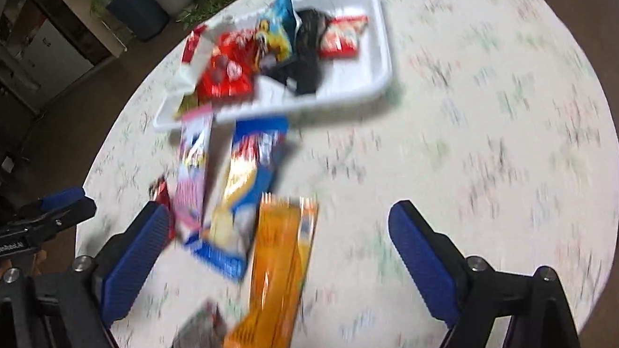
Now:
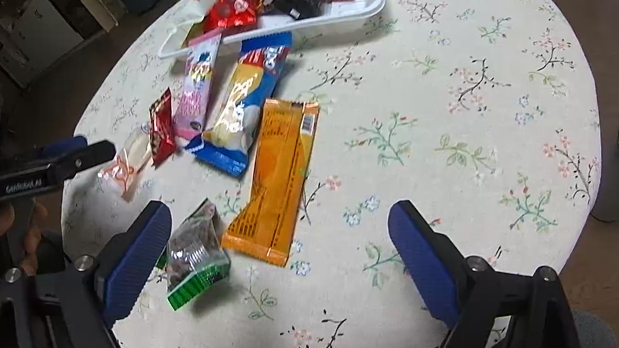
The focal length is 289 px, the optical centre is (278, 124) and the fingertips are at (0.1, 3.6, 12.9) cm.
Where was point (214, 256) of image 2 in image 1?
out of view
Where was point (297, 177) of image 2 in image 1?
[293, 290]
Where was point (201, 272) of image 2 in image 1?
out of view
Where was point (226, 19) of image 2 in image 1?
[220, 87]
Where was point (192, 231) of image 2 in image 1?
[195, 332]
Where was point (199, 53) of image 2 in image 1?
[192, 133]
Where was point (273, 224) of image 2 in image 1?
[271, 333]
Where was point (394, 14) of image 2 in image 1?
[402, 79]
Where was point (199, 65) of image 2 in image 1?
[192, 149]
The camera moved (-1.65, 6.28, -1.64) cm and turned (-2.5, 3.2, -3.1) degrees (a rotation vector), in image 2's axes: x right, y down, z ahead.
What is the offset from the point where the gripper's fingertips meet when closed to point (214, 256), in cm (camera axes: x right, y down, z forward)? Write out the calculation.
In image 1: out of view, so can't triangulate
Depth: about 15.2 cm
Right of the camera: about -3.7 cm
Down from the camera: about 7.7 cm
Offset = (right, down, depth) - fingertips = (-3.7, 7.7, 15.2) - (0.1, 3.6, 12.9) = (-3.8, 4.1, 2.3) cm
Between the fingers? no
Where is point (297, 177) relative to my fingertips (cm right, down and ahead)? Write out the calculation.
In image 1: (293, 290)
Lens distortion: too large to triangulate
Depth: about 18.1 cm
Right of the camera = (x - centre x) * depth / focal length = (297 - 278) * 18.1 / 289 = 1.2 cm
Down from the camera = (y - centre y) * depth / focal length = (177 - 124) * 18.1 / 289 = 3.3 cm
Offset = (right, down, depth) - fingertips = (1.2, 3.3, 18.1) - (0.1, 3.6, 12.9) = (1.1, -0.3, 5.2) cm
Between the fingers? no
